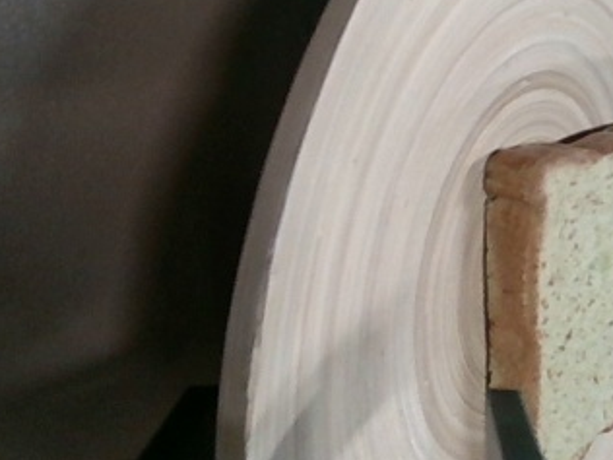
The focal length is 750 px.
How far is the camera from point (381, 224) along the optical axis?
0.585 feet

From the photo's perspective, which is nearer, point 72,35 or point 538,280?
point 72,35

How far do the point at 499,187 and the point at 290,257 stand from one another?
111mm

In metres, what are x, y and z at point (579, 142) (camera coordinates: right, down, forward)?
(0.093, -0.030, 0.248)

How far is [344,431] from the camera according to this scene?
18.1cm

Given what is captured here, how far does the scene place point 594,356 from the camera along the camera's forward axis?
0.839 feet

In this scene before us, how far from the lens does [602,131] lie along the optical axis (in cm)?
26.9

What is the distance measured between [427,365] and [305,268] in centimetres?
9.2

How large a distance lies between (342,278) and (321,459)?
4.0 centimetres

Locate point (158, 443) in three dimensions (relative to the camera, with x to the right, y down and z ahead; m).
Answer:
(-0.026, 0.037, 0.140)

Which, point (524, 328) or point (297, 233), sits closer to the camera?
point (297, 233)

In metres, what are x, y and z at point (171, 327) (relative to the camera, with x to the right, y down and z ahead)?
(-0.028, 0.021, 0.168)

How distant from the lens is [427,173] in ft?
0.645

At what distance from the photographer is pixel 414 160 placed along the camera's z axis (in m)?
0.187

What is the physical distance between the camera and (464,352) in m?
0.235

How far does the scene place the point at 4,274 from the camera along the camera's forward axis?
14.0cm

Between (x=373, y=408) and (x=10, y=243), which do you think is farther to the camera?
(x=373, y=408)

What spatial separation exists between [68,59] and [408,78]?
7.2cm

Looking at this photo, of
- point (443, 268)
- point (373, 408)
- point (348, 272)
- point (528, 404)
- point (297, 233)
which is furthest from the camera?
point (528, 404)

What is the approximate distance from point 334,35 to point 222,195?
0.183 ft

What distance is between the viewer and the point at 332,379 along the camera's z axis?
17.0 centimetres

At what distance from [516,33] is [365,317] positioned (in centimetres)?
9.6

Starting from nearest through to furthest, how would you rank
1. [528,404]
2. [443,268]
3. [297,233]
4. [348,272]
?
1. [297,233]
2. [348,272]
3. [443,268]
4. [528,404]
